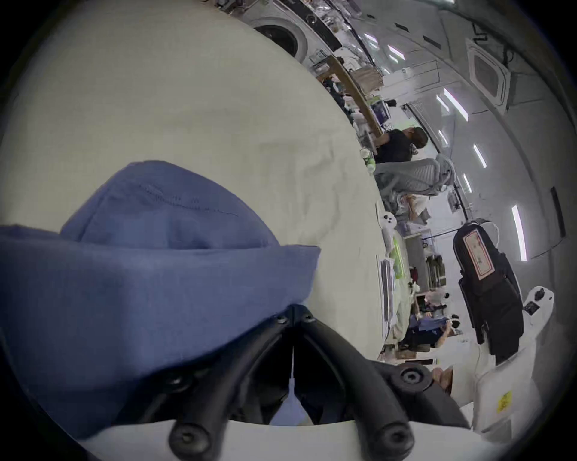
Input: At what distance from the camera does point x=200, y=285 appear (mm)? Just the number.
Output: 74
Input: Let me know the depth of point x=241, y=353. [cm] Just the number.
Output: 6.5
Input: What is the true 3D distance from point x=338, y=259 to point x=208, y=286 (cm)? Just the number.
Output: 18.0
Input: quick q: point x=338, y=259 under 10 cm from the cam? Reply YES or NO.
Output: NO
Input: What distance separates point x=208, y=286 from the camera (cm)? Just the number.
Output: 7.7
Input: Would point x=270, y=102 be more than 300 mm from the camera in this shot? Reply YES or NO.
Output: NO
